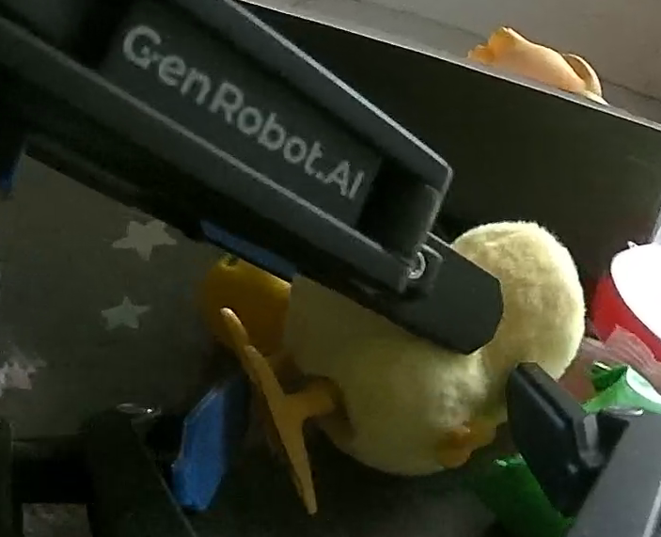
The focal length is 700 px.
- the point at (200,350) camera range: 0.232 meters
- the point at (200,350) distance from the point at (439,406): 0.105 meters
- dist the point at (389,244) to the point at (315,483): 0.118 meters
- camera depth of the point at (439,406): 0.151 meters
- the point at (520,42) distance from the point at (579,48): 0.109 meters
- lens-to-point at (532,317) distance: 0.167 meters
